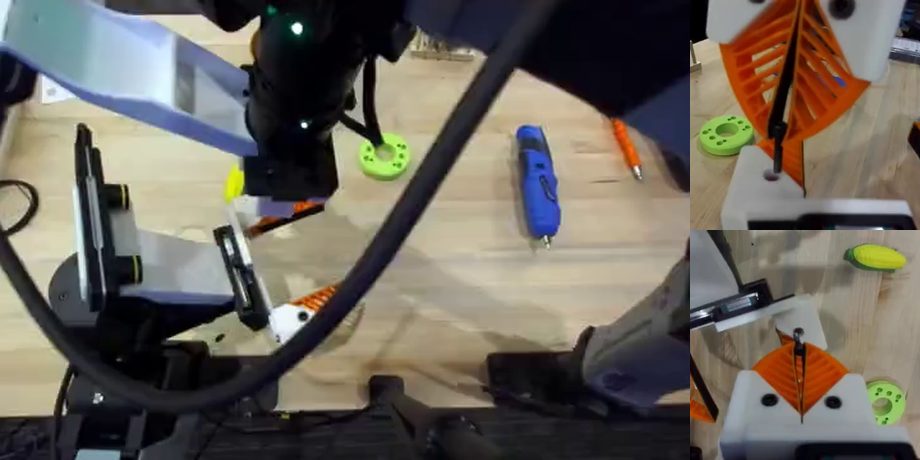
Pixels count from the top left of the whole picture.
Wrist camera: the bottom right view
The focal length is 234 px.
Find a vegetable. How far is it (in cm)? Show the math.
Pixel: (876, 257)
Edge pixels: (844, 254), (905, 260)
Size in the image = sqrt((905 - 844)^2 + (260 - 254)^2) = 61 px
True size ≈ 9.0 cm
Distance = focal length * true size / size in the image = 234 * 9.0 / 61 = 34.5 cm
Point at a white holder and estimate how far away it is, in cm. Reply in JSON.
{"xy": [809, 309], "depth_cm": 20.6}
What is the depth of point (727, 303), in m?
0.187
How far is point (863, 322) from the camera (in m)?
0.396
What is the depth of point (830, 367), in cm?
14.9
